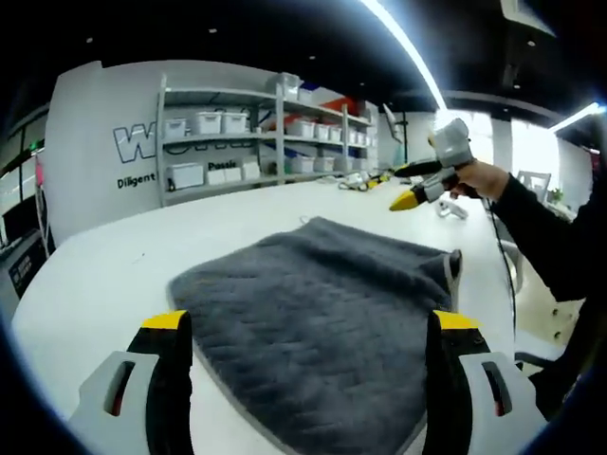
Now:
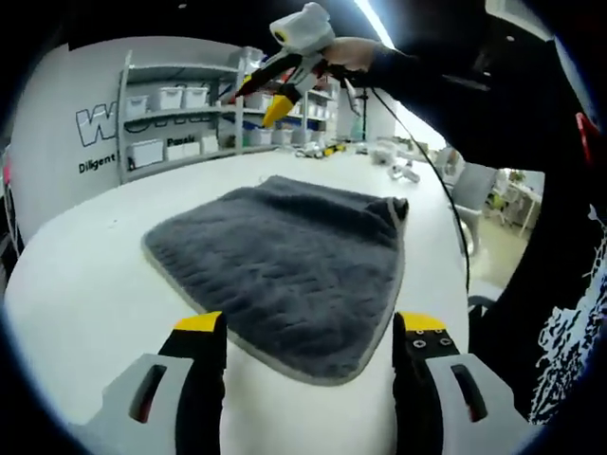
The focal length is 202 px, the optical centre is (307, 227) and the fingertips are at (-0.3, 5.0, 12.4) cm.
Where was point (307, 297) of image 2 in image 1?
[347, 392]
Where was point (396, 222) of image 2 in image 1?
[451, 284]
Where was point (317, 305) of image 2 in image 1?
[357, 401]
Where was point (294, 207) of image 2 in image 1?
[337, 263]
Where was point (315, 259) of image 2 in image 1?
[358, 340]
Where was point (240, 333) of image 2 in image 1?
[267, 424]
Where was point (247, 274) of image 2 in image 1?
[279, 356]
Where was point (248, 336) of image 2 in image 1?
[275, 428]
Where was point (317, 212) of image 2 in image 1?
[363, 272]
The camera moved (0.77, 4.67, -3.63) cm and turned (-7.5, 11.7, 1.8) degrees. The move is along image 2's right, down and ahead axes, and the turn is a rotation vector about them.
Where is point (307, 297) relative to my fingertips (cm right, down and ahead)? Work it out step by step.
Match in image 1: (347, 392)
Lens distortion: too large to triangulate
Estimated depth ~ 16.5 cm
Right of the camera ~ 0.0 cm
Down from the camera ~ 6.0 cm
From the fingertips = (right, down, depth) - fingertips = (0.0, 6.0, 16.5) - (-0.3, 5.0, 12.4) = (0.3, 1.0, 4.1) cm
Is that point where the fingertips would close? no
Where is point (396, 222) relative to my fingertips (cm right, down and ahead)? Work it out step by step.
Match in image 1: (451, 284)
Lens distortion: too large to triangulate
Estimated depth ~ 27.2 cm
Right of the camera ~ 13.0 cm
Down from the camera ~ -0.7 cm
From the fingertips = (right, down, depth) - fingertips = (13.0, -0.7, 27.2) - (-0.3, 5.0, 12.4) = (13.3, -5.7, 14.8) cm
Is that point where the fingertips would close? no
